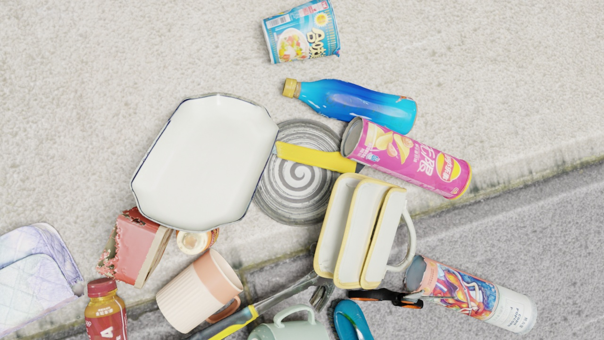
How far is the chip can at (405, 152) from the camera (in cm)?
70.3
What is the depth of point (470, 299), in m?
0.70
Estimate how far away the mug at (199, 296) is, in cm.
67.5
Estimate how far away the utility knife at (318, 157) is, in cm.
70.2
